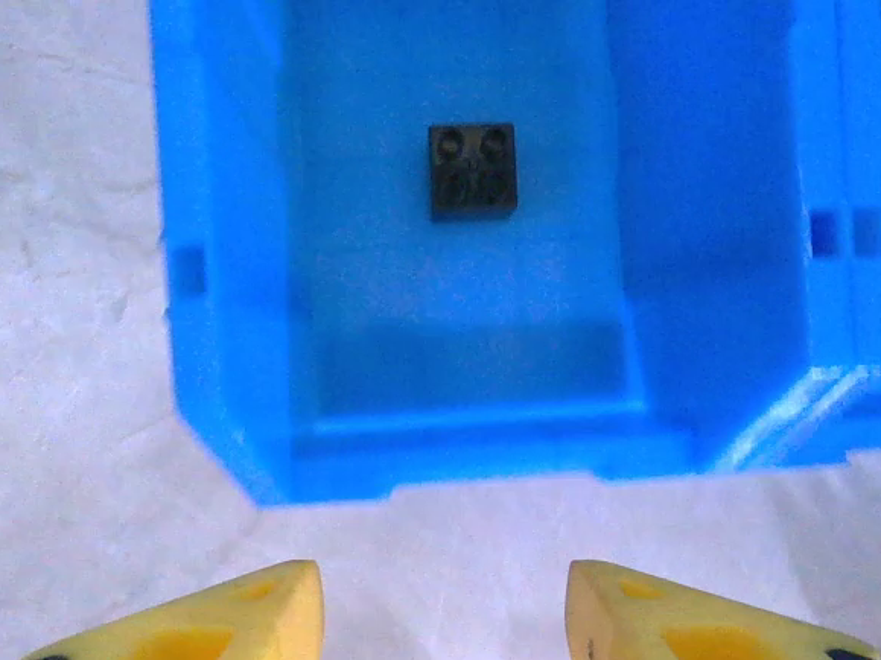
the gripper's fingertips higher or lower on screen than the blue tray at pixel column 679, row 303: lower
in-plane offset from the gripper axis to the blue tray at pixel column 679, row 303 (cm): 8 right, 0 up
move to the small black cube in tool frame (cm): 1 right, 5 up, 17 forward
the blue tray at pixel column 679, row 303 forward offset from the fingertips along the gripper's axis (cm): 12
